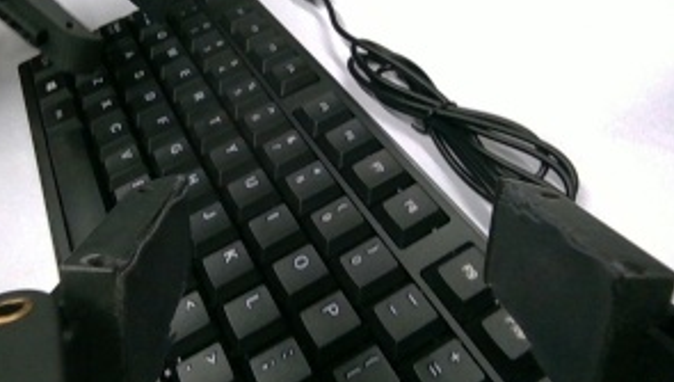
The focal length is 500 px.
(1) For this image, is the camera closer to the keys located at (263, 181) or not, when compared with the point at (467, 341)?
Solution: No
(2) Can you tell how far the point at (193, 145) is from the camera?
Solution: Somewhere near 199 millimetres.
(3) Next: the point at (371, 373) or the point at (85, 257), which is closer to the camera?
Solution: I'd say the point at (85, 257).
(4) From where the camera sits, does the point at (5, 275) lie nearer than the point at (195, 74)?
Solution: Yes
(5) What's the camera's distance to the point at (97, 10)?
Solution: About 301 millimetres from the camera.
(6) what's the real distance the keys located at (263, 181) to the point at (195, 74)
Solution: Straight line: 75 millimetres.
